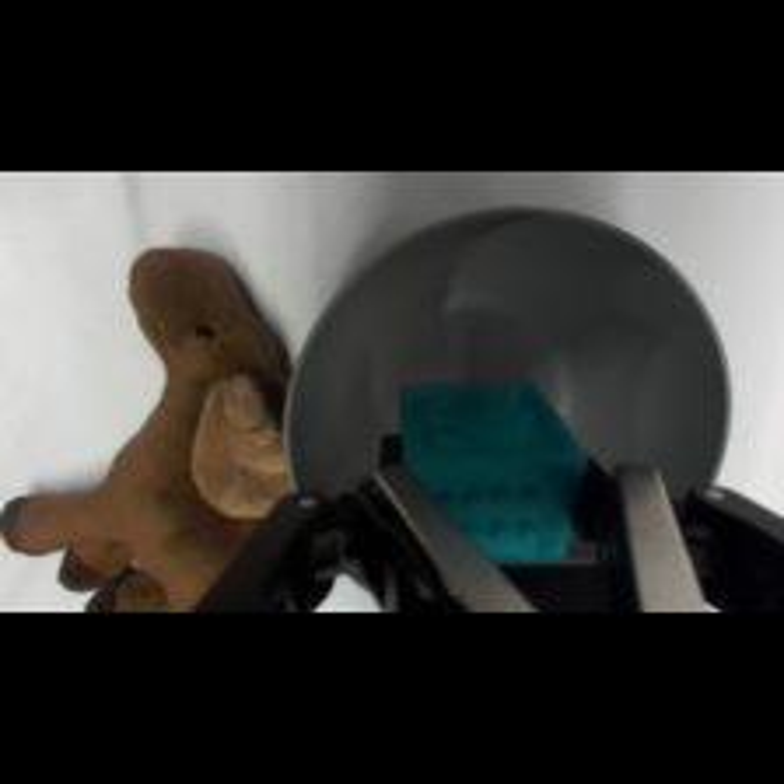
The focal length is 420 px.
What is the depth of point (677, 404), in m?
0.177
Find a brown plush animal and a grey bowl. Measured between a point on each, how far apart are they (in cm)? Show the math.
Brown plush animal: pixel (183, 495), depth ≈ 18.1 cm
Grey bowl: pixel (579, 309), depth ≈ 19.1 cm
Gap in the image plane ≈ 19.2 cm
Depth gap = 19.1 - 18.1 = 1.0 cm
Distance = √(gap in the image plane² + depth gap²) = √(19.2² + 1.0²) = 19.2 cm
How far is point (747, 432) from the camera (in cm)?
22.5
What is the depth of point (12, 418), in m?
0.224
